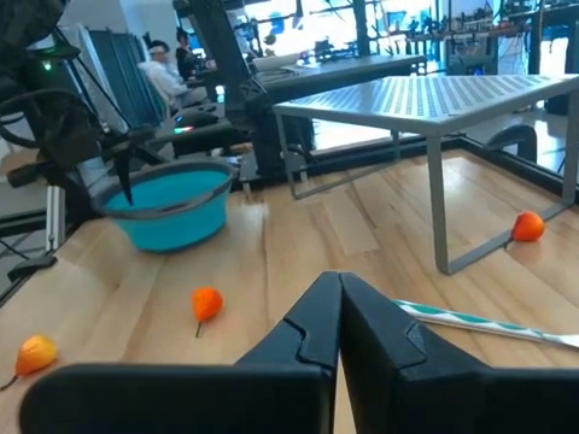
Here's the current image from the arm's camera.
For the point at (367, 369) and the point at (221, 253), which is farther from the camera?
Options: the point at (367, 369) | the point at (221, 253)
the point at (221, 253)
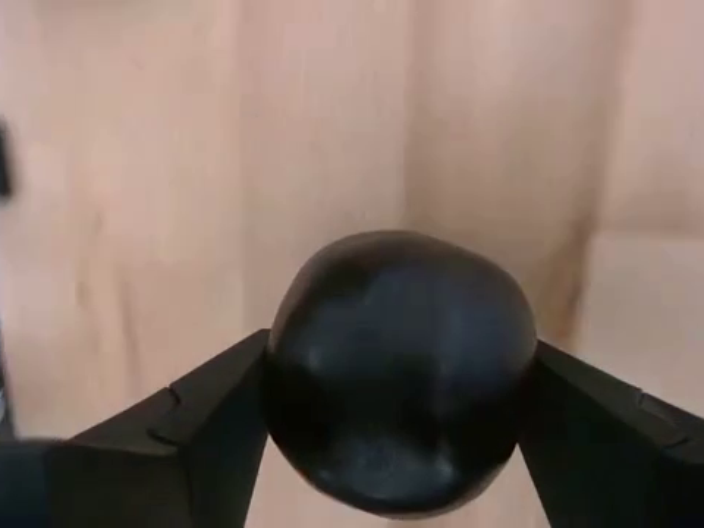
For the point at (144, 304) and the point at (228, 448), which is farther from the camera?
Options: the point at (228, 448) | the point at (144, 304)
the point at (144, 304)
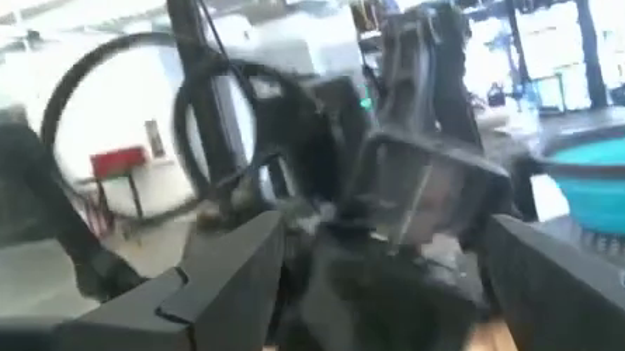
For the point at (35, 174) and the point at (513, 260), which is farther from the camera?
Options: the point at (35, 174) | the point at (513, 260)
the point at (35, 174)
